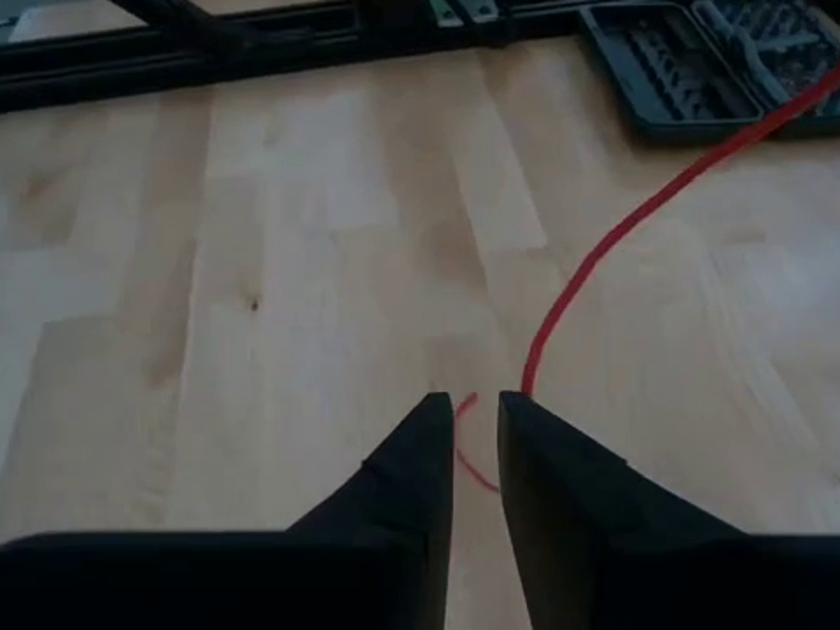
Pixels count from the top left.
Sideways and up-down adjustment to point the claw at the dark tool tray near (707, 67) in centimeters?
Answer: Right: 20.0 cm / up: 8.2 cm
how far in front of the tool tip is the dark tool tray near (707, 67), along the approach
Use centimeters.
Answer: 35.8 cm
